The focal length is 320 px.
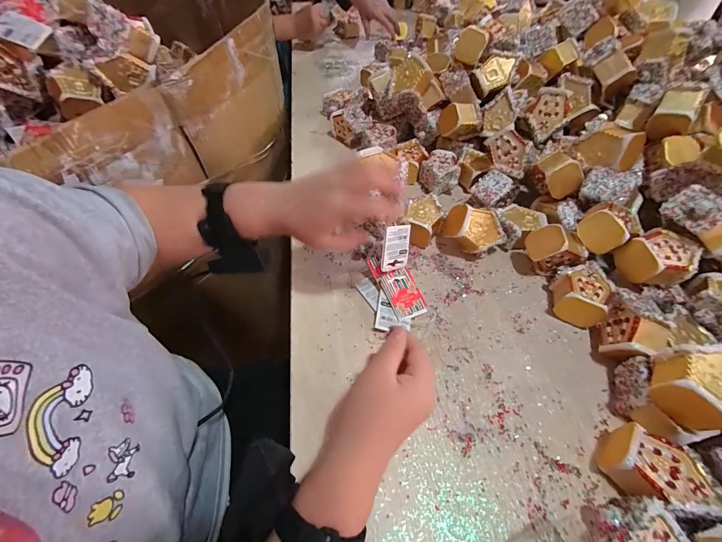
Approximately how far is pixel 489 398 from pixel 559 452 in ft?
0.259

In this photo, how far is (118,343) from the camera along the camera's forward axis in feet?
0.797

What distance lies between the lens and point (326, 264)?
0.466 m

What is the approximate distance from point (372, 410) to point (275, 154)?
1.942 feet

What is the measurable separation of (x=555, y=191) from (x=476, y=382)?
315 mm

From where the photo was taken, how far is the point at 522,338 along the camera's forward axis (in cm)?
40.2

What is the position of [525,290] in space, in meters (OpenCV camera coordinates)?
(0.233, 0.028, 0.450)

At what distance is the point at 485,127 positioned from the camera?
22.24 inches

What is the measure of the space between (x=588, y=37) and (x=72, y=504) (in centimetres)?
94.4

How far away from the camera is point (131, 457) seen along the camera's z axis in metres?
0.226

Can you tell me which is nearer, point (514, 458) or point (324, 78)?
point (514, 458)

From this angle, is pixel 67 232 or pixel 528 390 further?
pixel 528 390

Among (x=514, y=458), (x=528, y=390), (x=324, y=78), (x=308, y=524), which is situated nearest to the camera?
(x=308, y=524)

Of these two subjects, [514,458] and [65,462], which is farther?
[514,458]

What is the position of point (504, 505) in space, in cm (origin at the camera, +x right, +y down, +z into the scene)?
(13.4, 21.8, 29.5)

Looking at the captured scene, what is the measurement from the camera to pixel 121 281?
10.30 inches

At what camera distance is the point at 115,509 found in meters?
0.223

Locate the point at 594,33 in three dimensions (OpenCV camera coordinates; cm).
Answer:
(44.0, -44.8, 59.8)

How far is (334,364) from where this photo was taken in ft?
1.229

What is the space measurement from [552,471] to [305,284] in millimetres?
344

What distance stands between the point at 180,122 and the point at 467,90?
489 mm

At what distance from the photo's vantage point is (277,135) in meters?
0.729

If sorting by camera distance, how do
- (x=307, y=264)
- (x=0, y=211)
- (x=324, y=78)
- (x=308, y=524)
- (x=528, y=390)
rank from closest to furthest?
(x=0, y=211), (x=308, y=524), (x=528, y=390), (x=307, y=264), (x=324, y=78)
